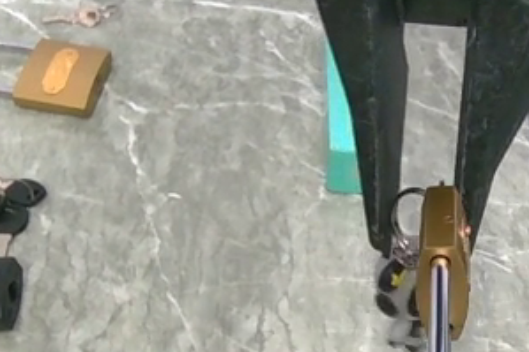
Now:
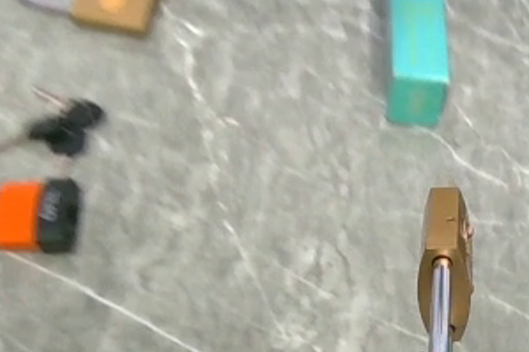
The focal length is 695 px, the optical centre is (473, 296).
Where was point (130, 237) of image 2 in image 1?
[71, 312]
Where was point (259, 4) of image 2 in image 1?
[200, 82]
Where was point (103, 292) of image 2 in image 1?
out of view
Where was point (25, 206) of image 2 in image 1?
out of view
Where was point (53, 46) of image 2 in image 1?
out of view
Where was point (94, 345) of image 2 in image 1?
out of view
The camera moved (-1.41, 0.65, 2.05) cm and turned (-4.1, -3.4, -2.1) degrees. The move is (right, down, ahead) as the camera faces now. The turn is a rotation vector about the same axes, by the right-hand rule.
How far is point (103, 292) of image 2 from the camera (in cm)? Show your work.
Same point in image 1: out of view, so can't triangulate
Estimated depth ≈ 41.4 cm
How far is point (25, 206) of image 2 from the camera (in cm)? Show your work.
Same point in image 1: out of view, so can't triangulate
Estimated depth ≈ 40.5 cm
